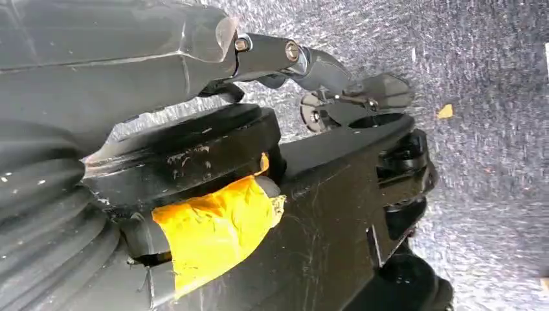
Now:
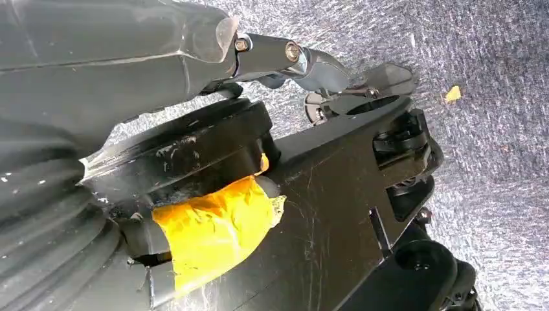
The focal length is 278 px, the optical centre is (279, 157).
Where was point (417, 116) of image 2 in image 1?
[419, 138]
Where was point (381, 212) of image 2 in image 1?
[377, 231]
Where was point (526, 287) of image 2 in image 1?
[490, 302]
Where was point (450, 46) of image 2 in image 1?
[448, 65]
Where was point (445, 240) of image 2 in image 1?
[421, 251]
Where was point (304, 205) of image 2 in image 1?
[307, 221]
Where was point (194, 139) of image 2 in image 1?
[207, 149]
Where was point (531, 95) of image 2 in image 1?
[518, 121]
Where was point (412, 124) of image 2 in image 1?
[412, 144]
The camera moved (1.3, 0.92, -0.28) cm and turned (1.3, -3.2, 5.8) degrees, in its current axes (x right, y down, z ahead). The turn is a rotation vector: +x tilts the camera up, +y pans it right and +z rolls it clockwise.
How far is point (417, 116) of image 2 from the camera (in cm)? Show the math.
Match in image 1: (419, 138)
Lens distortion: small
Without the rotation = (419, 138) rotated by (-1.3, 3.2, -5.8) degrees = (436, 129)
Parallax in x = 436 - 417 = 19 px
Pixels from centre = 436 - 279 = 157 px
Depth = (focal length * move right - pixels from centre * move ahead) / parallax = (278 * 1.3 - 157 * (-0.28)) / 19 = (361.4 - (-43.96)) / 19 = 405.36 / 19 = 21.3 cm
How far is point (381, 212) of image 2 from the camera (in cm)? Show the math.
Match in image 1: (377, 231)
Lens distortion: small
Without the rotation = (377, 231) rotated by (-1.3, 3.2, -5.8) degrees = (403, 228)
Parallax in x = 403 - 381 = 22 px
Pixels from centre = 403 - 279 = 124 px
Depth = (focal length * move right - pixels from centre * move ahead) / parallax = (278 * 1.3 - 124 * (-0.28)) / 22 = (361.4 - (-34.72)) / 22 = 396.12 / 22 = 18.0 cm
